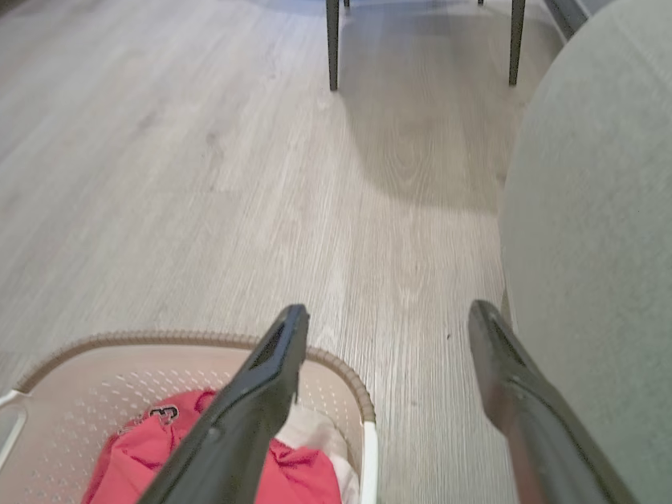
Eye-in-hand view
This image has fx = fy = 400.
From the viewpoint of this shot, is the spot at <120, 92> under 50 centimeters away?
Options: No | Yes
No
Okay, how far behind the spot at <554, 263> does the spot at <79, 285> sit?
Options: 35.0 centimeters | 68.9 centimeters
35.0 centimeters
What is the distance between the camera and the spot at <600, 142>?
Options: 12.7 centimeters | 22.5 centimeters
22.5 centimeters
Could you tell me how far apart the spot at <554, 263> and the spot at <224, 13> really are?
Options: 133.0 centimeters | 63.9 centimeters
133.0 centimeters
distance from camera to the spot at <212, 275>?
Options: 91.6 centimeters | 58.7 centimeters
58.7 centimeters
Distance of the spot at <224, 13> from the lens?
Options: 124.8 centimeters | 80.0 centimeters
124.8 centimeters
